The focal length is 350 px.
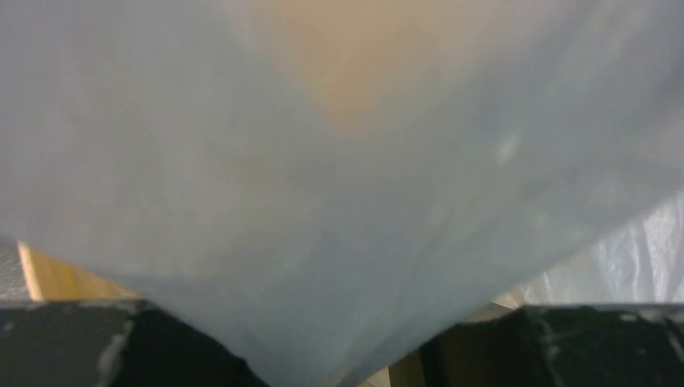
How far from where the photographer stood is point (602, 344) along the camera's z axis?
0.031 meters

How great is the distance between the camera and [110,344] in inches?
1.23

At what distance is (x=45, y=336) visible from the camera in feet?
0.105

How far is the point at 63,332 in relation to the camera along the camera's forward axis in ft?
0.106

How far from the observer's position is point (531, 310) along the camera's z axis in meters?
0.033

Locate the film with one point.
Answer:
[339,185]

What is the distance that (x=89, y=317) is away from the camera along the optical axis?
0.034 meters

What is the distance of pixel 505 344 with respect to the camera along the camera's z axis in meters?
0.037

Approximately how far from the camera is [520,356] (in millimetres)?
34
